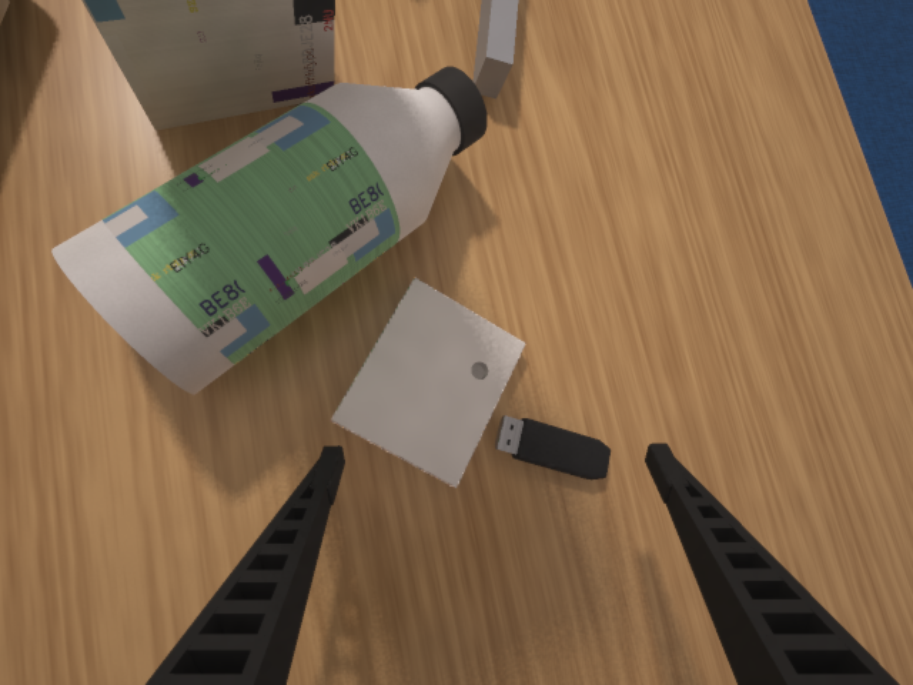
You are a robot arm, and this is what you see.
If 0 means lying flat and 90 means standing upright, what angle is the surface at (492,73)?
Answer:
about 90°
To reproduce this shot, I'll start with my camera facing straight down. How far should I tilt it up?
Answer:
about 18°
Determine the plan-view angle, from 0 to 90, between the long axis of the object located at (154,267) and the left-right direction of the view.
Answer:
about 43°
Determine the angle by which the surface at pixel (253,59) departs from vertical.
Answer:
about 0°
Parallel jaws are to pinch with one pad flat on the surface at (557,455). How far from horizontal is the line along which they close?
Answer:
about 90°
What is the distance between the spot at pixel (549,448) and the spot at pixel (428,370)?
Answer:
about 6 cm
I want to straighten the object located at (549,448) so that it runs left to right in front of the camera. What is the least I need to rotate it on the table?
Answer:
about 15°
